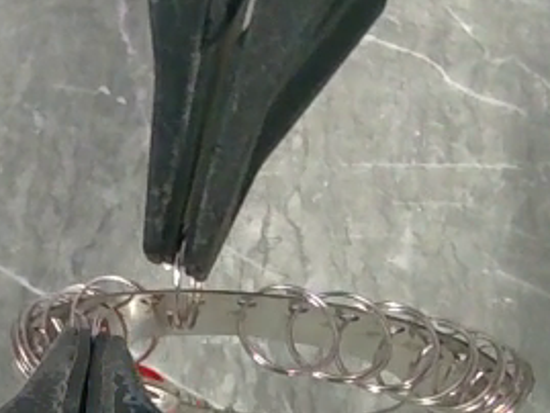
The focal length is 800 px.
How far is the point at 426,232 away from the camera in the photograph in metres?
0.425

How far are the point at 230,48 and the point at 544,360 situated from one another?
29.4 centimetres

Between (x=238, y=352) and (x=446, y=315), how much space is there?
0.333ft

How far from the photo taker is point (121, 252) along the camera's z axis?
43.6cm

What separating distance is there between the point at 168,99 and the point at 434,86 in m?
0.340

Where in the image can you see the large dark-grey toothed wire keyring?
[377,356]

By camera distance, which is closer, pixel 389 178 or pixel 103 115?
pixel 389 178

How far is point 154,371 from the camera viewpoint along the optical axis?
1.305 ft

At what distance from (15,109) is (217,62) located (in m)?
0.380

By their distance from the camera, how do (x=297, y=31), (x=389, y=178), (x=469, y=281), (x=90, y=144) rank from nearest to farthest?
1. (x=297, y=31)
2. (x=469, y=281)
3. (x=389, y=178)
4. (x=90, y=144)

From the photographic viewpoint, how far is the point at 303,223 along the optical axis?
0.434 metres

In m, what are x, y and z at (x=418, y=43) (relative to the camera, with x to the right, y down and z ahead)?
(0.079, -0.091, 0.482)

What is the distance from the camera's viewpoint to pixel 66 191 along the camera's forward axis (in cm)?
45.8

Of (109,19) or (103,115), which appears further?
(109,19)

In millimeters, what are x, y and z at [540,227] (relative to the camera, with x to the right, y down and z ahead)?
(128, 11, 421)

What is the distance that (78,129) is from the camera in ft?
1.571

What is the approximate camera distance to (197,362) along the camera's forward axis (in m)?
0.401

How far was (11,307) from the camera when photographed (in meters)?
0.425
